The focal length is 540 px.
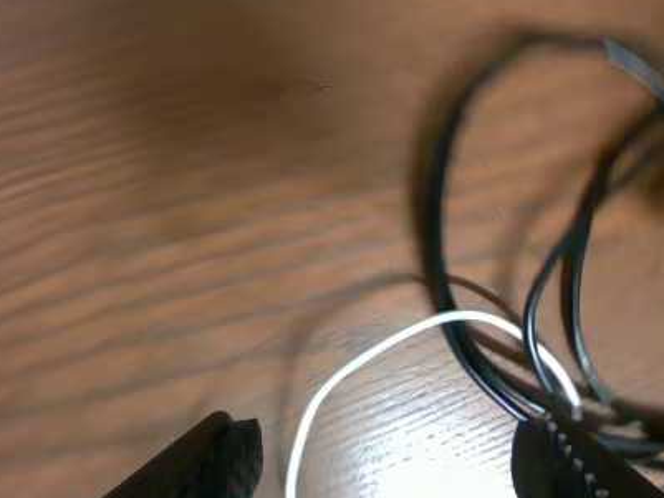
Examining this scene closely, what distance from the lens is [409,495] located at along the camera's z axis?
0.206 meters

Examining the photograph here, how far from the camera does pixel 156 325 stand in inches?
7.92

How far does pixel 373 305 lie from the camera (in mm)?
203

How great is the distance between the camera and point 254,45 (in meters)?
0.198

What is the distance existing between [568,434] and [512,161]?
14.5 cm

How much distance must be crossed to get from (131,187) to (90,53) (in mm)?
48

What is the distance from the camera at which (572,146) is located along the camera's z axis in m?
0.203

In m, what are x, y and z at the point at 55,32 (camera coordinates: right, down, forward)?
(-0.095, -0.075, 0.196)

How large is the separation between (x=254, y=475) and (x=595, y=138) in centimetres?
18.4

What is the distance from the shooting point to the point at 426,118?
0.201 metres

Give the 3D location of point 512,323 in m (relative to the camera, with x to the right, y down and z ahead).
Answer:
(0.071, 0.029, 0.204)

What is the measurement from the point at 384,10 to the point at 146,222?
0.382 feet

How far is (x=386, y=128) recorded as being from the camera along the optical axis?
20.1 centimetres

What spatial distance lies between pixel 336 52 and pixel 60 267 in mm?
125

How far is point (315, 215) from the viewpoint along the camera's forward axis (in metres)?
0.201

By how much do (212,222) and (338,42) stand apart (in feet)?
0.264

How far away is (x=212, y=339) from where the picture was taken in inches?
7.94

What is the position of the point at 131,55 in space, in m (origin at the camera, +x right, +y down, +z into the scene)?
(-0.070, -0.068, 0.197)
